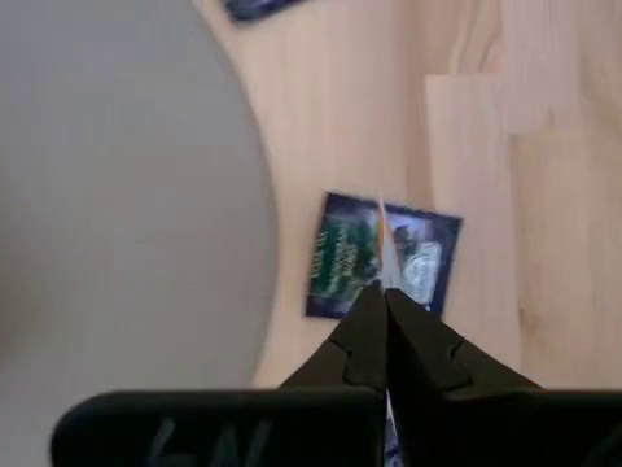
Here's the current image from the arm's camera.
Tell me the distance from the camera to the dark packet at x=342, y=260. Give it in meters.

0.22 m

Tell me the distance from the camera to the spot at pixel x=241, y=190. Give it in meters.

0.22 m

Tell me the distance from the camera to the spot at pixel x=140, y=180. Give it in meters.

0.21 m

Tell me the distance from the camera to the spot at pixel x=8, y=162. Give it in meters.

0.21 m

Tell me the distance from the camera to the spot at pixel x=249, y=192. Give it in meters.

0.22 m

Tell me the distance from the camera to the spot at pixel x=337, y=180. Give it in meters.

0.22 m

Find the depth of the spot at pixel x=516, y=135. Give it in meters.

0.23 m

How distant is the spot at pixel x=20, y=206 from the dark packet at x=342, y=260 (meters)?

0.16 m

